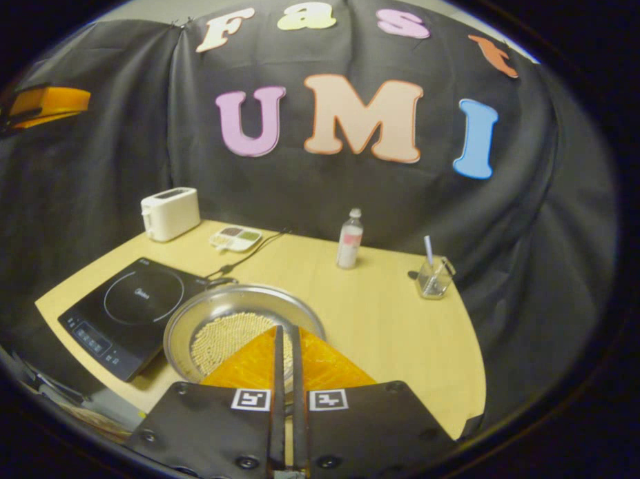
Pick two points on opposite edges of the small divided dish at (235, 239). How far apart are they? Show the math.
Real size: about 18.1 cm
Edge pixels: (212, 236), (260, 240)
Apparent size = sqrt((260 - 212)^2 + (240 - 236)^2) = 48 px
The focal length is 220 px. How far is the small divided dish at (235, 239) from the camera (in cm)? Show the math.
Distance from the camera = focal length * real size / apparent size = 220 * 18.1 / 48 = 83.0 cm
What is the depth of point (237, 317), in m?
0.44
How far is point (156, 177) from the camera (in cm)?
91.5
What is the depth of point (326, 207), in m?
0.82
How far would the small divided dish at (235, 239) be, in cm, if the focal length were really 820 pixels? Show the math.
Distance from the camera = focal length * real size / apparent size = 820 * 18.1 / 48 = 309.2 cm
